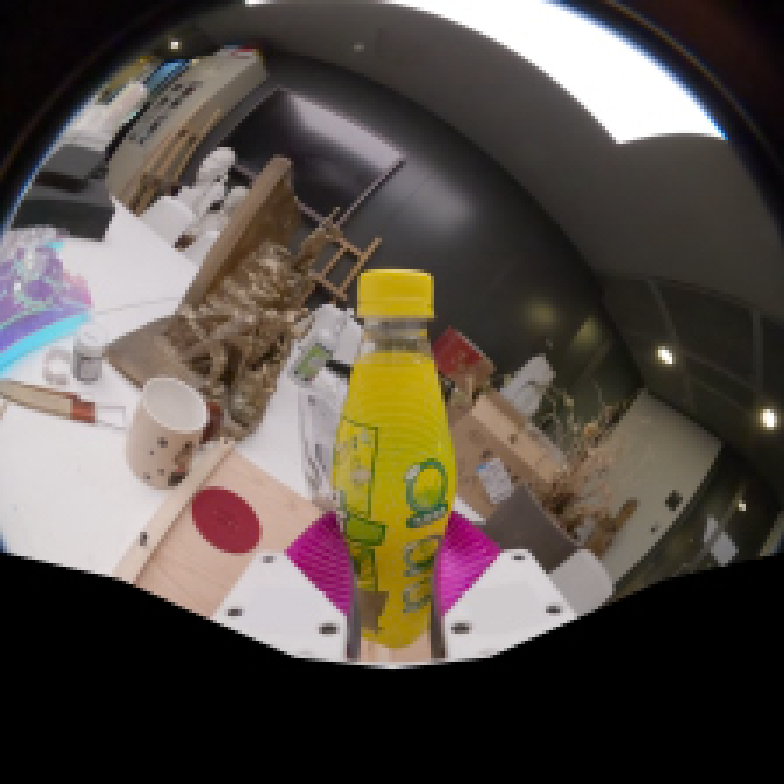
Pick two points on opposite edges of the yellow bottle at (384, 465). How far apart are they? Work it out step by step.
Real span ≈ 4.6 cm
Edge pixels: (334, 465), (453, 465)
Span in pixels = 453 - 334 = 119 px
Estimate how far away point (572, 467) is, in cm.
59.8
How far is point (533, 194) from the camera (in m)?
2.166
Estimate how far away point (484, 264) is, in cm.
239.4
